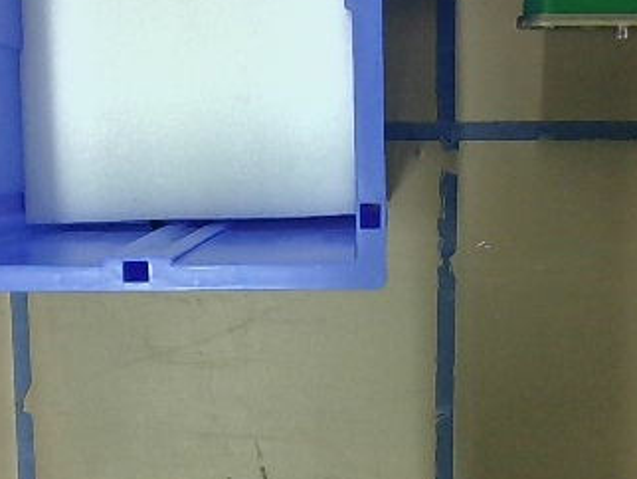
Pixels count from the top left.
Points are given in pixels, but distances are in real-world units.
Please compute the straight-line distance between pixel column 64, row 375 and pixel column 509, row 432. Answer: ~25.5 cm
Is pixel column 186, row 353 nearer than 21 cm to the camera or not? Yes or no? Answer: no
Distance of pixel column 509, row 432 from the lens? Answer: ~50.8 cm
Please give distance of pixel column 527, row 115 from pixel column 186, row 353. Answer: ~22.9 cm
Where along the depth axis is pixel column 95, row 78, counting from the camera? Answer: ~46.9 cm
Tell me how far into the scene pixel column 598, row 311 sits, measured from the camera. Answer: ~49.6 cm
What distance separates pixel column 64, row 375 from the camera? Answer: ~52.6 cm
